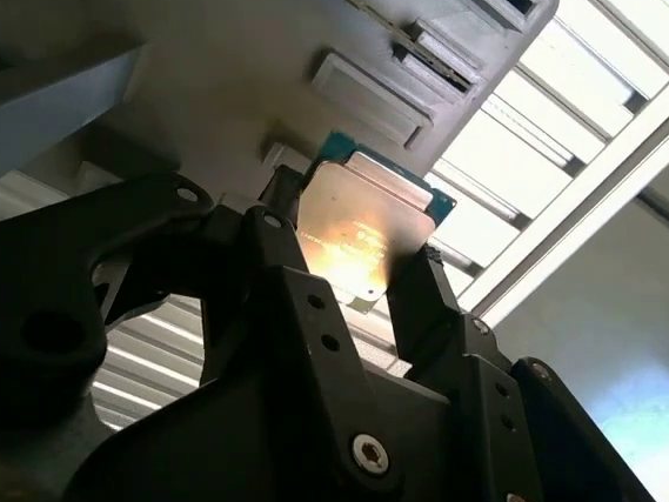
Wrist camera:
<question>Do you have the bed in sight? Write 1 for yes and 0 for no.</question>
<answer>0</answer>
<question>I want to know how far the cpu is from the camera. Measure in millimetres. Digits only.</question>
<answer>140</answer>
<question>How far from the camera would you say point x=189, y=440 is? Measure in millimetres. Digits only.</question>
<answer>62</answer>
